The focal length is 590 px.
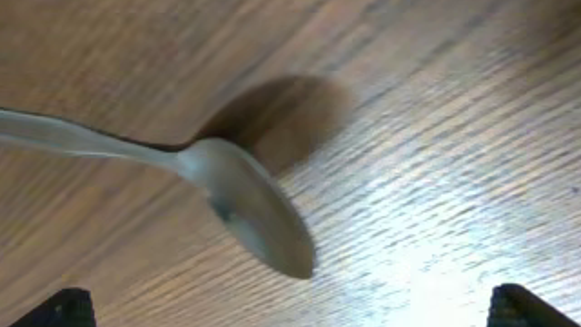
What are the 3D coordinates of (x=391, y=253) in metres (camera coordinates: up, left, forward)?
(-0.020, -0.023, 0.137)

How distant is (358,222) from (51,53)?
78 millimetres

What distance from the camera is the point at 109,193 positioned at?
0.506ft

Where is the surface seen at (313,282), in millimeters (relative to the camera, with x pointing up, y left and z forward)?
(-30, -6, 152)

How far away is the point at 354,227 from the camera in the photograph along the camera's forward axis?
0.445ft

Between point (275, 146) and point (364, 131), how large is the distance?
2.0 cm

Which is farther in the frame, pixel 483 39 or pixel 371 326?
pixel 371 326

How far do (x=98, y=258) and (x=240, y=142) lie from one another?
2.74 inches

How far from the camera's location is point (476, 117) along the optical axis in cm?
10.9

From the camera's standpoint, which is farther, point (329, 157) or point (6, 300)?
point (6, 300)

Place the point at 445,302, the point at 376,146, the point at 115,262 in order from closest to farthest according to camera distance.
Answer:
the point at 376,146
the point at 445,302
the point at 115,262

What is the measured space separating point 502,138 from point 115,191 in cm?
9.6

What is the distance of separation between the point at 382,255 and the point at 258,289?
0.04m

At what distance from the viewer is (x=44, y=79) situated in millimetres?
136

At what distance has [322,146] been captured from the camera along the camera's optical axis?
0.407ft

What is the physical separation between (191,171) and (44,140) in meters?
0.04

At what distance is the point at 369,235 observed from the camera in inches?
5.34

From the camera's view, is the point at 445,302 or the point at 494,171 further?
the point at 445,302

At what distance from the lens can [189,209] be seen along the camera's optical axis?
14.8 centimetres

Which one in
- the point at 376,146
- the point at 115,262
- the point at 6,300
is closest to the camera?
the point at 376,146

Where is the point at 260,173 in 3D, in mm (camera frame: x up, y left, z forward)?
(-2, 6, 129)

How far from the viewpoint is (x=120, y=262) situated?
0.17m

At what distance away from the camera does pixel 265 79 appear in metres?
0.12
